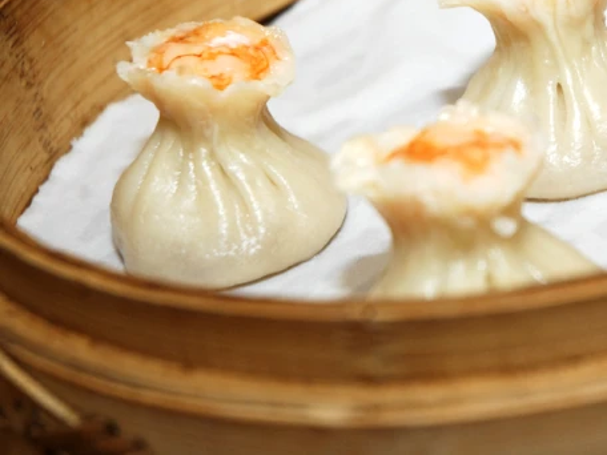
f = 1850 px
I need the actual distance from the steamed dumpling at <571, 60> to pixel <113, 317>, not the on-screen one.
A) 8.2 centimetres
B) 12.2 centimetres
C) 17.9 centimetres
B

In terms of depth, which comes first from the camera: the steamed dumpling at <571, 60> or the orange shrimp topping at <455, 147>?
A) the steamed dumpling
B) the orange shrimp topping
B

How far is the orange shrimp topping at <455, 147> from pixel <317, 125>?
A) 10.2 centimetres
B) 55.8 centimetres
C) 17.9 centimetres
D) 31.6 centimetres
A

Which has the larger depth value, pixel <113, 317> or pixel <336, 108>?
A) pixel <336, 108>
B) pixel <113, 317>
A

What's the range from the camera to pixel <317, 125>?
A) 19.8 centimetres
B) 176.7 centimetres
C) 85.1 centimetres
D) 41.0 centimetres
D

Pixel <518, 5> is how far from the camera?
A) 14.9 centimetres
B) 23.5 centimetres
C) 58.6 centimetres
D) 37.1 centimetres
D

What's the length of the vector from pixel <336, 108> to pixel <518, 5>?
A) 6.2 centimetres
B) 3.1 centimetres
A

